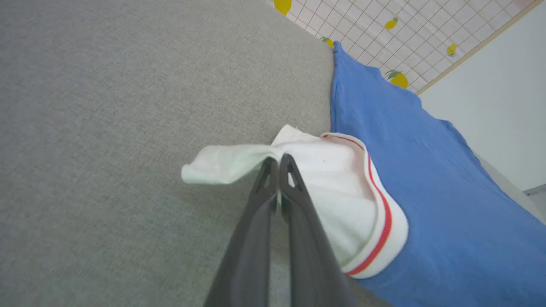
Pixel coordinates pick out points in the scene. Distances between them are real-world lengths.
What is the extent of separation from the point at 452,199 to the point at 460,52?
770 mm

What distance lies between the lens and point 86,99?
0.159m

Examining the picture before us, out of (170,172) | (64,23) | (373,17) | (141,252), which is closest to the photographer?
(141,252)

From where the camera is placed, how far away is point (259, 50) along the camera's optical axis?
275 mm

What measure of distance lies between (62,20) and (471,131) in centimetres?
163.1

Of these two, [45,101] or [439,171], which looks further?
[439,171]

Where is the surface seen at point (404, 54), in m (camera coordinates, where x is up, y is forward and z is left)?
(0.357, 0.799, -0.518)

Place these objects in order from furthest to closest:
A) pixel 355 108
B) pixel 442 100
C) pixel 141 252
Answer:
pixel 442 100 → pixel 355 108 → pixel 141 252

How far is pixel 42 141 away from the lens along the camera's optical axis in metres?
0.135

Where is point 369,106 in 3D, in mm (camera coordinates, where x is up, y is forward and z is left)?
(60, 319, -151)

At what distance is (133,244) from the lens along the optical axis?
132 mm

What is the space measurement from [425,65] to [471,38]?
6.18 inches

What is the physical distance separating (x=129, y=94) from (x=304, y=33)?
30.9 centimetres

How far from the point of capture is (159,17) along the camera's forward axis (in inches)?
9.26

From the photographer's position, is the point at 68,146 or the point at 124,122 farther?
the point at 124,122

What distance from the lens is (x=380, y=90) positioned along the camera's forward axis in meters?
0.373

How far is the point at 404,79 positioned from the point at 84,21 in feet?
3.317

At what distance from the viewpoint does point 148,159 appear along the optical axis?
0.156 meters

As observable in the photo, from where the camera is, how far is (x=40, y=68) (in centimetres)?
15.7

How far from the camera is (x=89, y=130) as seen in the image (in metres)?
0.149

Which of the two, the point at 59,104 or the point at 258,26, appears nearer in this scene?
the point at 59,104

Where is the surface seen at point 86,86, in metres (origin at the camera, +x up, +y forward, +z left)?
(0.047, 0.163, 0.149)

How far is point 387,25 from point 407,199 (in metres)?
0.768
